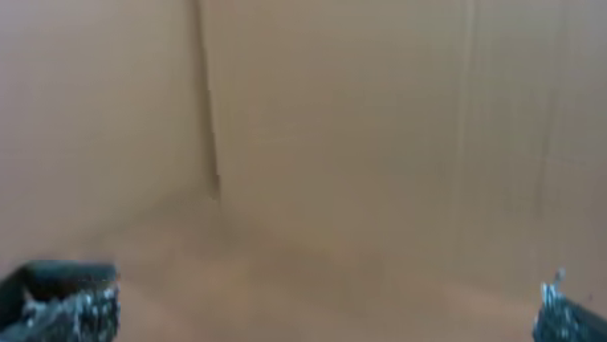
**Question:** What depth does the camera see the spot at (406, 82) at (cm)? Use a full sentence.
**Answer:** Looking through the camera, the spot at (406, 82) is about 75 cm away.

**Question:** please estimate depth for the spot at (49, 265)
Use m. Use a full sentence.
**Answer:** The camera is separated from the spot at (49, 265) by 0.41 m.

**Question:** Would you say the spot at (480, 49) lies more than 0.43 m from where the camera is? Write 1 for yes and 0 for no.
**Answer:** 1

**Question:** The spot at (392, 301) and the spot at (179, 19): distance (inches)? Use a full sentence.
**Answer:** Measured point to point, the spot at (392, 301) and the spot at (179, 19) are 32 in apart.

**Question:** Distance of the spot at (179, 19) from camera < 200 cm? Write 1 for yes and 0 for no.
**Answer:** 1

